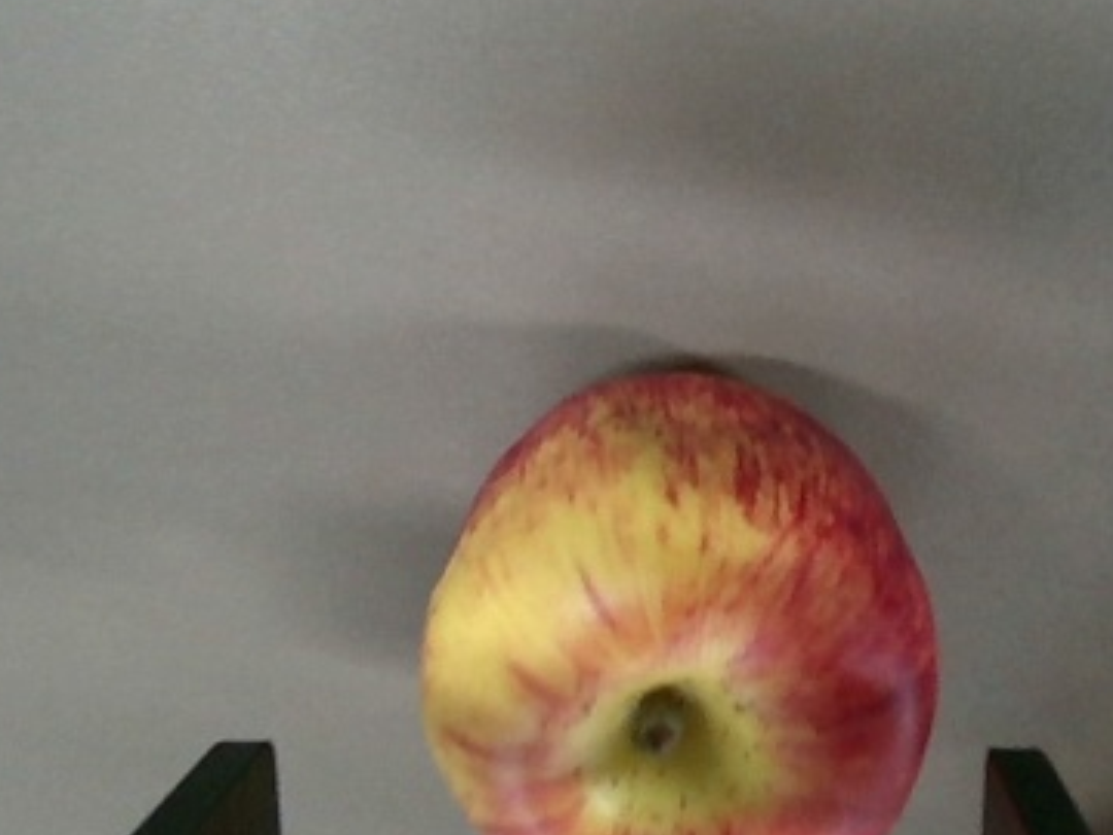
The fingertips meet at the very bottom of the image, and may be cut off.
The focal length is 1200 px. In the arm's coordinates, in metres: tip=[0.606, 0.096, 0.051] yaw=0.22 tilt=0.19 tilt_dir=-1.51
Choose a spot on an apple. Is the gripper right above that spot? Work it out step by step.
Apple: pixel (681, 691)
Where the gripper would land: (630, 812)
Error right in the picture ≈ 0.008 m
Error up in the picture ≈ 0.018 m
Picture right, in the arm's axes = (cos(yaw), sin(yaw)) = (cos(0.22), sin(0.22)) = (0.976, 0.218)
Picture up, in the arm's axes = (-sin(yaw), cos(yaw)) = (-0.218, 0.976)
Move = error right × picture right + error up × picture up = 0.008 × (0.976, 0.218) + 0.018 × (-0.218, 0.976) = (0.004, 0.019) m
Goal = tip + move = (0.606, 0.096) + (0.004, 0.019) = (0.610, 0.115) m
Length of the move = √(0.004² + 0.019²) = 0.019 m
Lined up (within 0.02 m)? 0.019 < 0.02, so yes
